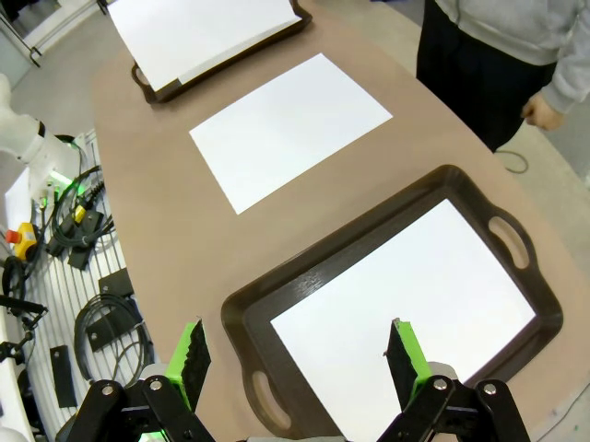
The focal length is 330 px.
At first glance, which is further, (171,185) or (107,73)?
(107,73)

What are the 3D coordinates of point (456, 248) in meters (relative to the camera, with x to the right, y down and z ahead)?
(0.215, 0.027, 0.411)

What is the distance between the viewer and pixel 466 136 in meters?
0.474

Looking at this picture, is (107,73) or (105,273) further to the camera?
(107,73)

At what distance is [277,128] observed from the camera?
54.3 centimetres

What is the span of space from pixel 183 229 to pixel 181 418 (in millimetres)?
457

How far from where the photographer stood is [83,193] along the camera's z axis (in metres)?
0.738

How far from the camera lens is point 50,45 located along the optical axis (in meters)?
2.796

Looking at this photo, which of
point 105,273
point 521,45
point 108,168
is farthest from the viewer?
point 105,273

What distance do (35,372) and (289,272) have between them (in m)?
0.764

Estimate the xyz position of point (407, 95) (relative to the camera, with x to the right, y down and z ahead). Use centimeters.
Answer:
(19.1, -22.9, 52.2)

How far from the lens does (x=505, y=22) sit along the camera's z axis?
42.6cm

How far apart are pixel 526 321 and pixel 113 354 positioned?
0.749 m

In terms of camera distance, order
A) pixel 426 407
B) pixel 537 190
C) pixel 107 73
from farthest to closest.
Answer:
pixel 537 190 > pixel 107 73 > pixel 426 407

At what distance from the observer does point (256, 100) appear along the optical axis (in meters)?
0.576

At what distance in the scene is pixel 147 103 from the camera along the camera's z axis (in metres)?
0.640

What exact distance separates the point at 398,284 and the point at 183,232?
1.080 feet

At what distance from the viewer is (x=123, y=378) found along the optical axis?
22.78 inches

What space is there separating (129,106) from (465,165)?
0.686m

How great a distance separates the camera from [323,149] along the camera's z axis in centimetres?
51.1

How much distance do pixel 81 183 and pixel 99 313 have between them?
0.364 metres

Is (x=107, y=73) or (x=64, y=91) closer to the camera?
(x=107, y=73)

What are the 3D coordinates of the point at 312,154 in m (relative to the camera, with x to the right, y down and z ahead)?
(0.025, -0.115, 0.511)
